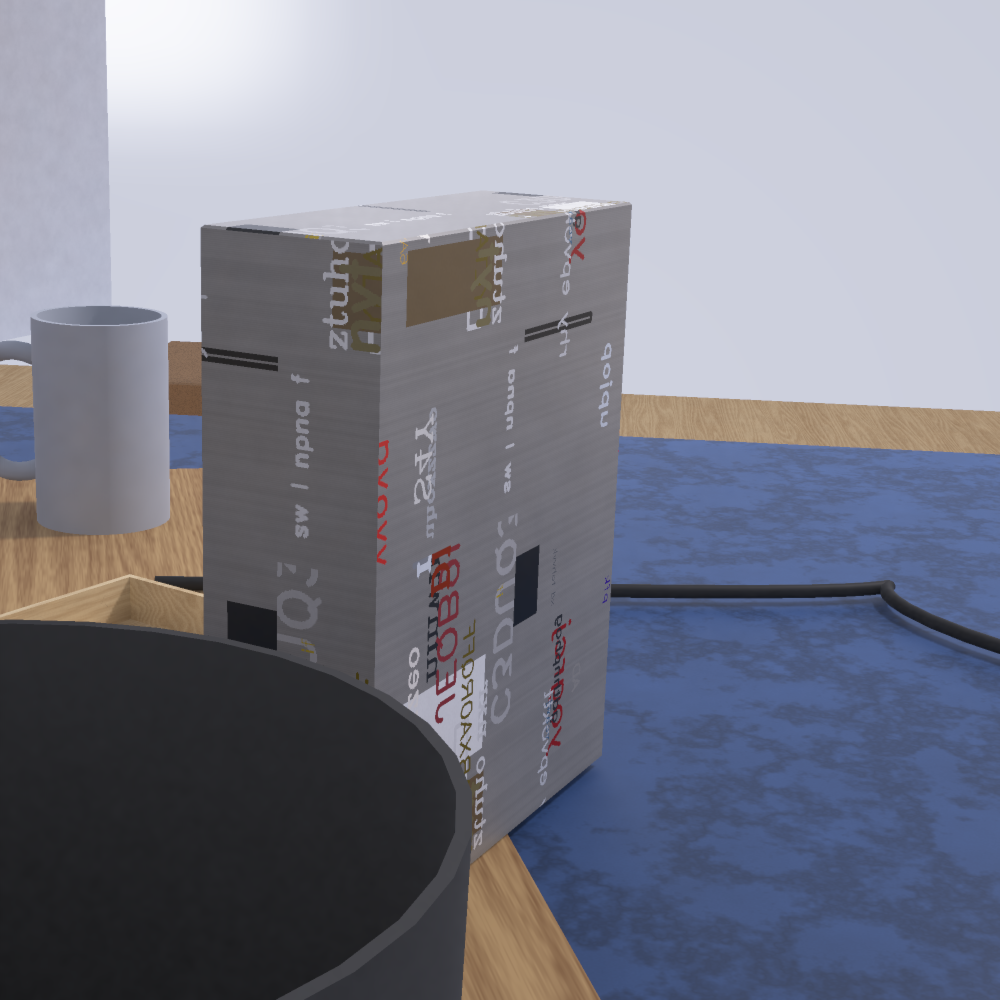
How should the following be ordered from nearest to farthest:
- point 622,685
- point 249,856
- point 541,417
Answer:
point 249,856, point 541,417, point 622,685

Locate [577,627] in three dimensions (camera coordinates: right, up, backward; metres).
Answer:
(0.027, -0.044, -0.598)

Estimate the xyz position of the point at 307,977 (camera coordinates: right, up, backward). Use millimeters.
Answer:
(-45, -111, -405)

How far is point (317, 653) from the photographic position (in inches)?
18.99

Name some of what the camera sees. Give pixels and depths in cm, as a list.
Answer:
- box (425, 464): 48.3 cm

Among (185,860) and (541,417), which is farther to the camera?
(541,417)

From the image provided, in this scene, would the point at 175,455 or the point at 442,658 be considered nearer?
the point at 442,658

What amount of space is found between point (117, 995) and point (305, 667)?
10.8cm

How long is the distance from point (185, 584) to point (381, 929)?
44.5cm

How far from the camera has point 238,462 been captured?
18.94 inches

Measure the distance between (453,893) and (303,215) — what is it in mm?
260

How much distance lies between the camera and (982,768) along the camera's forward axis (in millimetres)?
646

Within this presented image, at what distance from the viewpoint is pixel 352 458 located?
0.46m

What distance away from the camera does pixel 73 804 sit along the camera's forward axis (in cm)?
42.1

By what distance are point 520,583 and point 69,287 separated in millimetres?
5701

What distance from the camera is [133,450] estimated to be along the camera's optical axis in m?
0.89

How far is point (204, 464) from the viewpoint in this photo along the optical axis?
1.596 ft

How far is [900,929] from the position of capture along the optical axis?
1.722 ft
